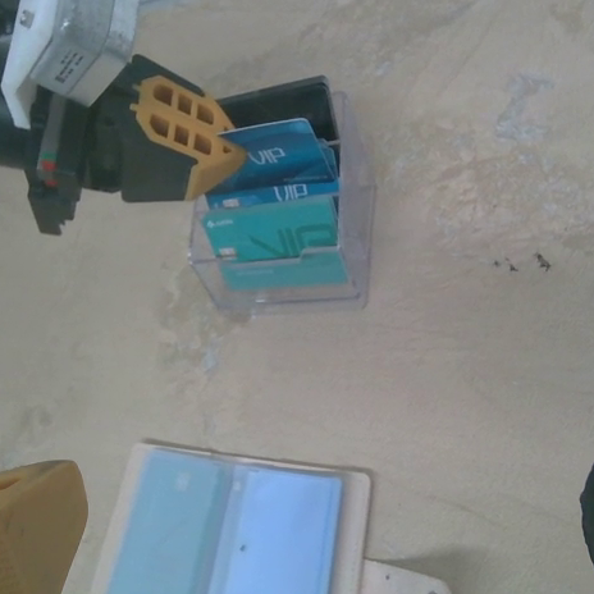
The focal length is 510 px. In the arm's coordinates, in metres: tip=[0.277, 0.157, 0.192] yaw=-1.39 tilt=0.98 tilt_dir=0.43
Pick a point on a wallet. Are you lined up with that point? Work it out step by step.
Wallet: at (232, 538)
Spot straight below the gripper: (464, 533)
Gap right in the image ~ -0.125 m
Gap up in the image ~ -0.001 m
Image right, in the arm's axes = (cos(yaw), sin(yaw)) = (cos(-1.39), sin(-1.39)) = (0.180, -0.984)
Image up, in the arm's axes = (-sin(yaw), cos(yaw)) = (0.984, 0.180)
Move = gap right * image right + gap up * image up = -0.125 * (0.180, -0.984) + (-0.001) * (0.984, 0.180) = (-0.023, 0.123) m
Goal = tip + move = (0.277, 0.157) + (-0.023, 0.123) = (0.254, 0.280) m
Distance to move = sqrt((-0.023)**2 + 0.123**2) = 0.125 m
Lined up (within 0.02 m)? 0.125 >= 0.02, so no
